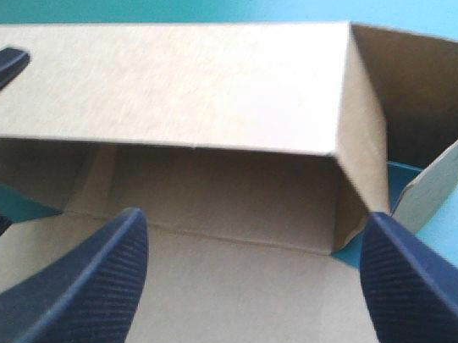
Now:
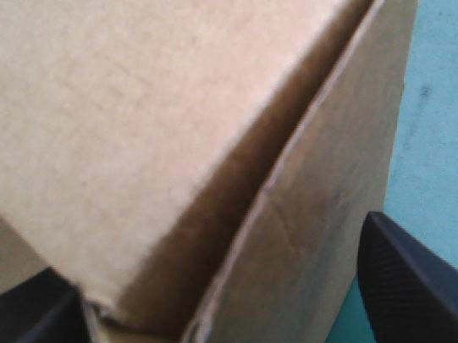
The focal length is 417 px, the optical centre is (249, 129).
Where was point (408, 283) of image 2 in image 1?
on the gripper
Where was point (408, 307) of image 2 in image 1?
on the gripper
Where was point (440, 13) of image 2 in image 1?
hidden
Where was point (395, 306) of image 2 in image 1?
on the gripper
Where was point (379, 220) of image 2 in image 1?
on the gripper
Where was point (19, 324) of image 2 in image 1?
on the gripper
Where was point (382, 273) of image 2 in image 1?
on the gripper
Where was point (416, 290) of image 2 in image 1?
on the gripper
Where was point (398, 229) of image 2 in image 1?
on the gripper
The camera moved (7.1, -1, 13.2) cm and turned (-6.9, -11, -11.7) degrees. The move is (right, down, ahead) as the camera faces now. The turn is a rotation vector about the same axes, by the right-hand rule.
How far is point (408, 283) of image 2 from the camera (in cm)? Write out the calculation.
Same point in image 1: it moves with the camera, so can't triangulate
Depth ≈ 8.9 cm
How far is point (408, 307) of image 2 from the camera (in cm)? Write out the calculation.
Same point in image 1: it moves with the camera, so can't triangulate
Depth ≈ 8.8 cm
